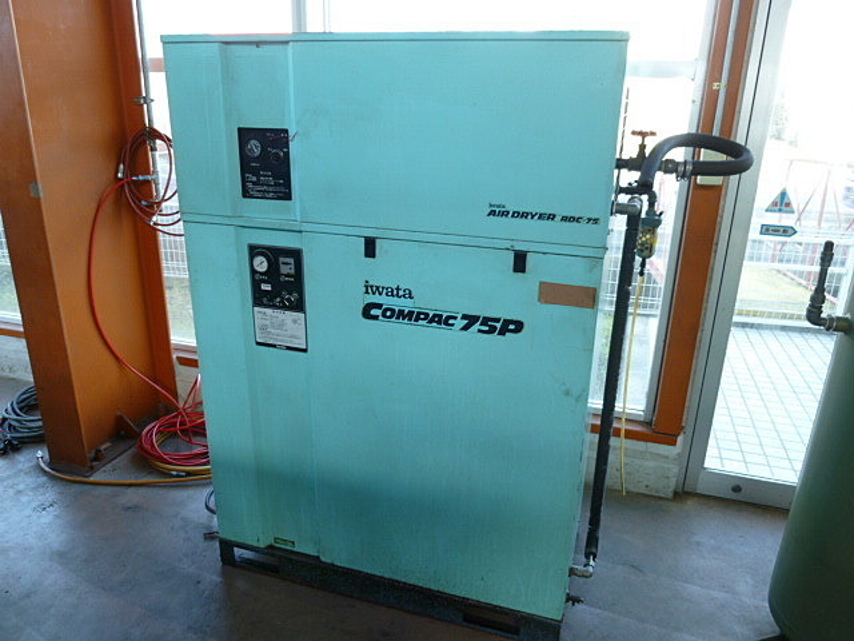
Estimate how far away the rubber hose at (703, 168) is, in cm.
160.6
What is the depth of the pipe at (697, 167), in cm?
160.6
